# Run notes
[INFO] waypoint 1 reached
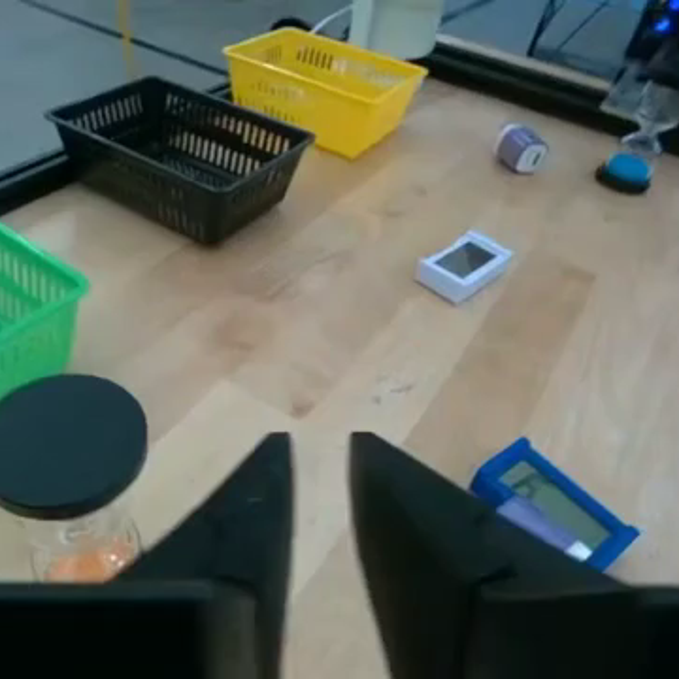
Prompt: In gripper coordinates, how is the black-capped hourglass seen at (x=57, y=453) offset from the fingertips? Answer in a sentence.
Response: The hand-frame displacement from the fingertips to the black-capped hourglass seen at (x=57, y=453) is 6.4 centimetres left, 2.6 centimetres down and 4.5 centimetres forward.

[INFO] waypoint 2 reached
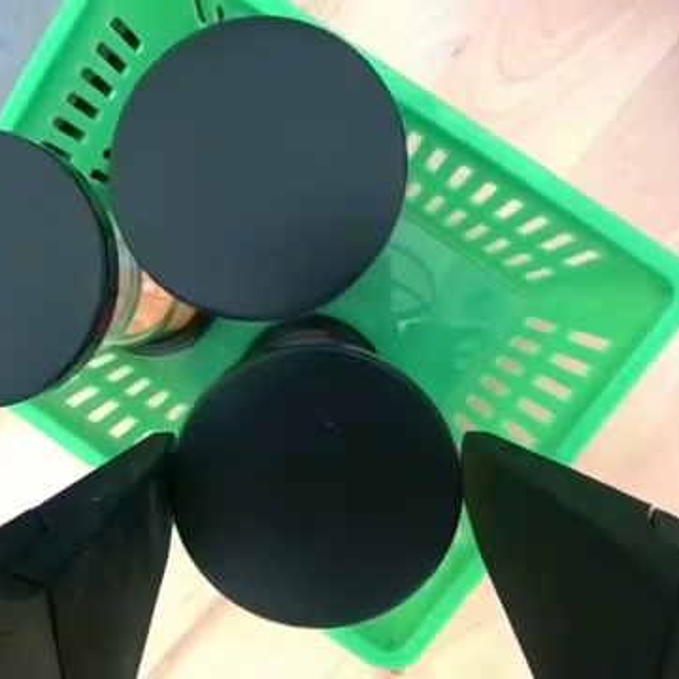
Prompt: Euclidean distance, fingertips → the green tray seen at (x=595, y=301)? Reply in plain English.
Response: Distance from the fingertips to the green tray seen at (x=595, y=301): 8.7 centimetres.

